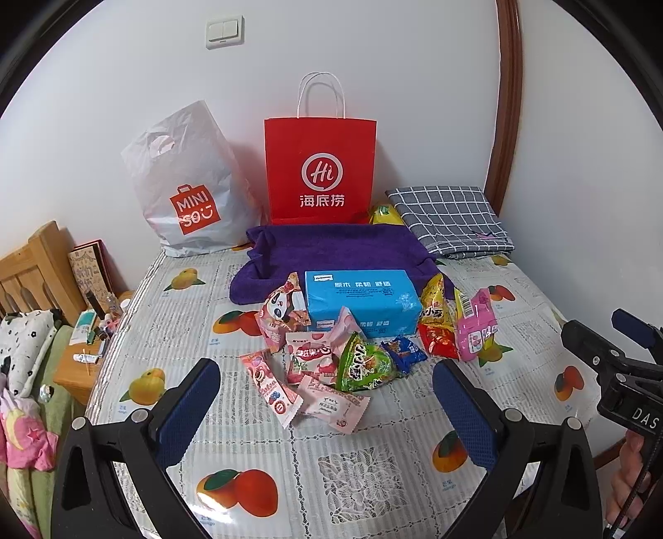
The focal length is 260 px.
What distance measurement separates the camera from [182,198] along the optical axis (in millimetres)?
430

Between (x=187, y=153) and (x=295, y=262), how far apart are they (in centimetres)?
29.7

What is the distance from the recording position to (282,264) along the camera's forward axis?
48.5cm

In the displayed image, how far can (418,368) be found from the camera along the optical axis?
0.31 metres

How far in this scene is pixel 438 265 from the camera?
50.5 centimetres

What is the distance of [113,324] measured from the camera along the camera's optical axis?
1.702 feet

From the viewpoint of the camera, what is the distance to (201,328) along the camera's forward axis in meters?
0.35

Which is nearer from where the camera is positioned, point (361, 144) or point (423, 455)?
point (423, 455)

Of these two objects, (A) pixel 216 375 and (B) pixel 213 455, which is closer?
(A) pixel 216 375

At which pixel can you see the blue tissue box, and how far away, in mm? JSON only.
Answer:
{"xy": [360, 299], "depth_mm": 328}

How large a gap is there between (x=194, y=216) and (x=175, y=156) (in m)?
0.14

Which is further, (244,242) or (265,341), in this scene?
(244,242)

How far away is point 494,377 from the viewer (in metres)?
0.29

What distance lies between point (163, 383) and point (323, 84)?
660mm

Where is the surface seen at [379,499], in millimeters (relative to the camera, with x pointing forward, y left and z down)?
(181, -52, 206)

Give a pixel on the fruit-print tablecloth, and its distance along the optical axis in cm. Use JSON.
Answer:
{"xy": [352, 468], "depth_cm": 21.0}

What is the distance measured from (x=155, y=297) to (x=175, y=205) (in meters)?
0.19

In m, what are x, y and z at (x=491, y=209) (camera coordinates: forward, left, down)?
(0.645, -0.513, -0.244)

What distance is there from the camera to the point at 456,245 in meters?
0.52
